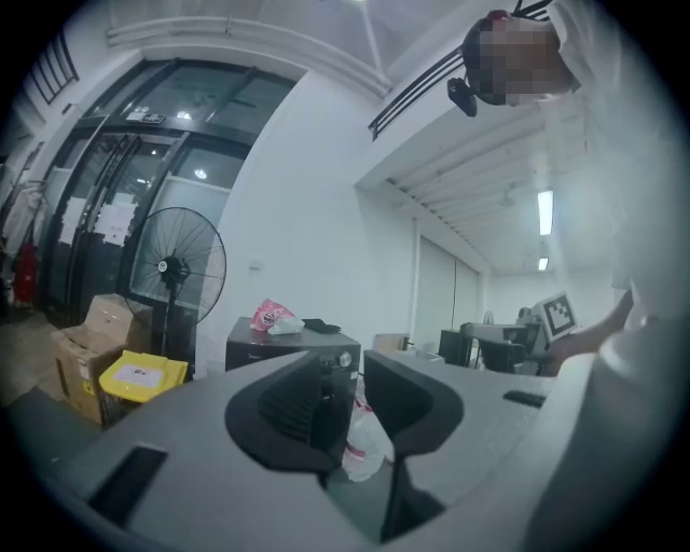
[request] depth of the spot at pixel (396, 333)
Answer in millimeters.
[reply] 1949 millimeters.
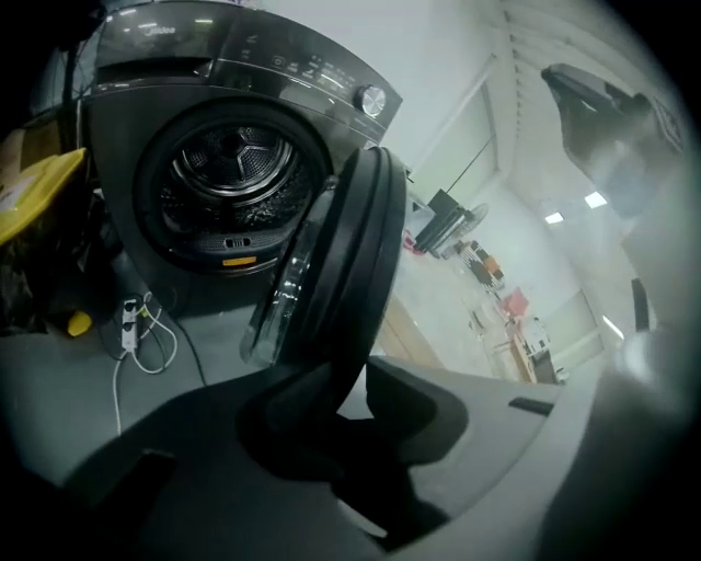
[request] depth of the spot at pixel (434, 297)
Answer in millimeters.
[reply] 2176 millimeters.
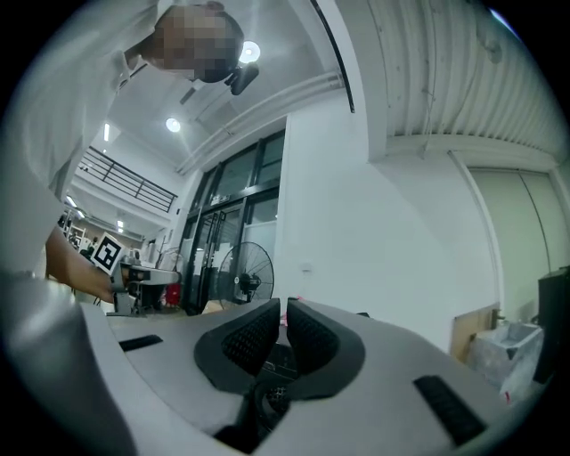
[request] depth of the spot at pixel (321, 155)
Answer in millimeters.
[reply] 1700 millimeters.
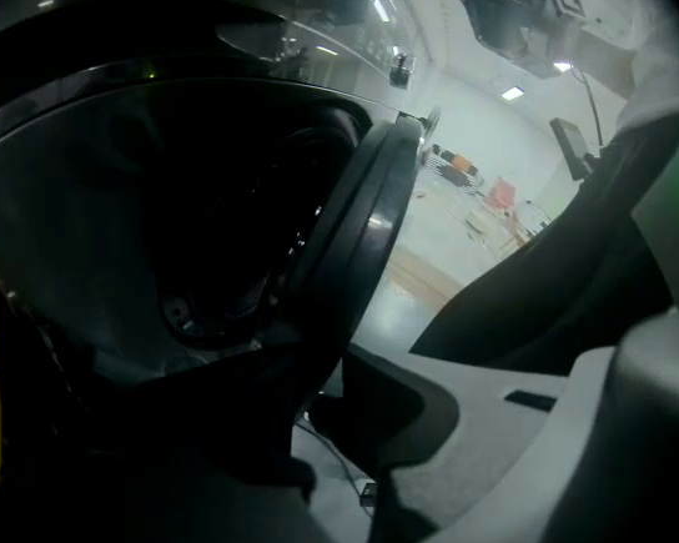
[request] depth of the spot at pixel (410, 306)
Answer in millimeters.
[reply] 1268 millimeters.
